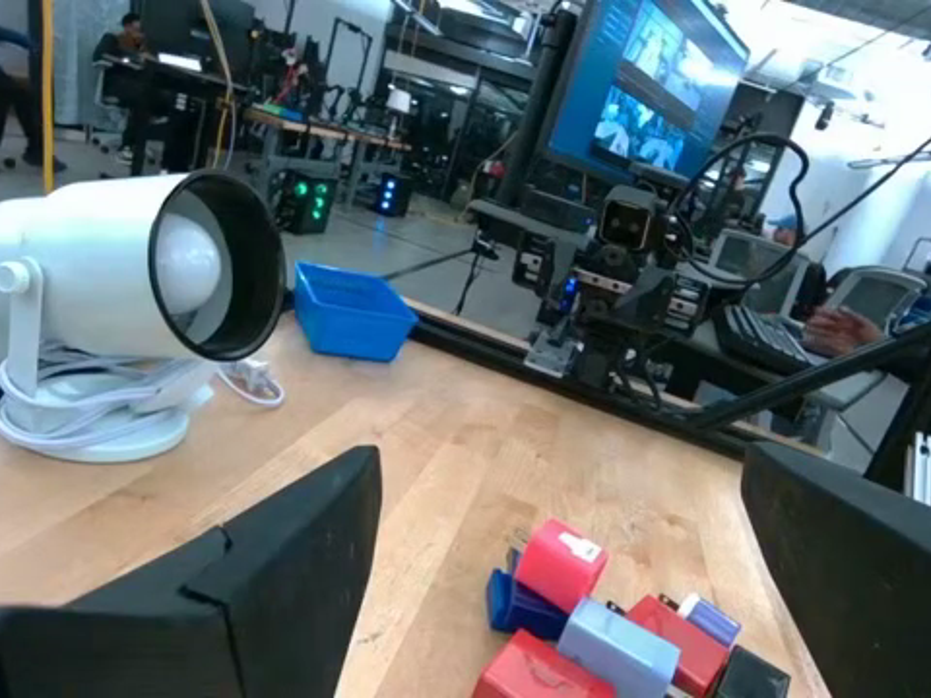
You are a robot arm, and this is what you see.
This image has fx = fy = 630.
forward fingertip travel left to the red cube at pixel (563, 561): 17.5 cm
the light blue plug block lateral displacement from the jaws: right: 4.0 cm
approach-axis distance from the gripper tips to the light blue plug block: 14.2 cm
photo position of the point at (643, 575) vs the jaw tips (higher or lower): lower
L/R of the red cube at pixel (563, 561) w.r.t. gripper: right
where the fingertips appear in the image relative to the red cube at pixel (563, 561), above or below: above
